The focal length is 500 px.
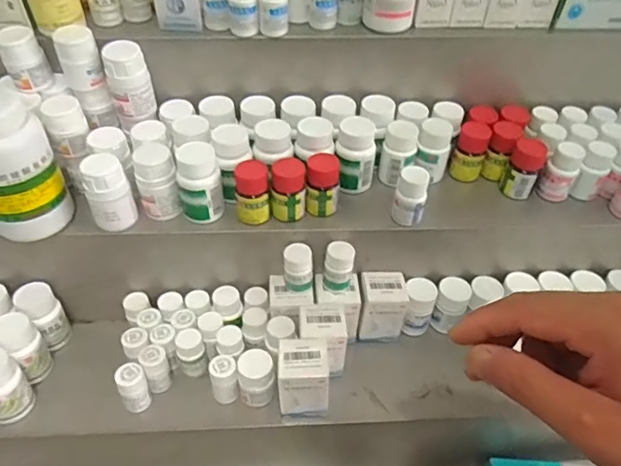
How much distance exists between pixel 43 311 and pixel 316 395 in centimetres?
26.7

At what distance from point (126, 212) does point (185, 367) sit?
0.509 feet

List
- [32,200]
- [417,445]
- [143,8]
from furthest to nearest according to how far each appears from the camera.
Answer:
1. [417,445]
2. [143,8]
3. [32,200]

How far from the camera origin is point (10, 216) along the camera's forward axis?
41.3cm

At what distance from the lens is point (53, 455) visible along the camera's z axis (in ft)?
1.63

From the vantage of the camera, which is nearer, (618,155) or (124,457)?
(618,155)

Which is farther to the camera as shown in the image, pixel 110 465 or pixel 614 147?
pixel 110 465

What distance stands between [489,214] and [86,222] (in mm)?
391

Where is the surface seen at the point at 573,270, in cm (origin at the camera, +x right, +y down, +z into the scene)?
(27.0, 3.9, 51.4)

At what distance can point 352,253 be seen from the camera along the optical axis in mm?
462

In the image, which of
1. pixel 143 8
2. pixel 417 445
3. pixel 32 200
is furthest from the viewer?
pixel 417 445

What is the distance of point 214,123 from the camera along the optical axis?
1.559 feet

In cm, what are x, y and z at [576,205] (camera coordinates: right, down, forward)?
(26.4, -2.7, 49.7)

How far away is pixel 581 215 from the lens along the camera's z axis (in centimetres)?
50.1

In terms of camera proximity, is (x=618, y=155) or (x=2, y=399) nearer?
(x=2, y=399)

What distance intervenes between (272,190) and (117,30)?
20.7 cm

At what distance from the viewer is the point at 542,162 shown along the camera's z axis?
1.550 ft

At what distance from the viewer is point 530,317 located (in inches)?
9.86

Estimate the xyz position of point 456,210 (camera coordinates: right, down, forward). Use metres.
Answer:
(0.153, -0.024, 0.522)

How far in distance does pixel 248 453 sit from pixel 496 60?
0.48 meters

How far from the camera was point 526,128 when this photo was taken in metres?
0.52

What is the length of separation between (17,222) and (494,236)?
0.44 metres

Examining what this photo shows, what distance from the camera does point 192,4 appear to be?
434mm
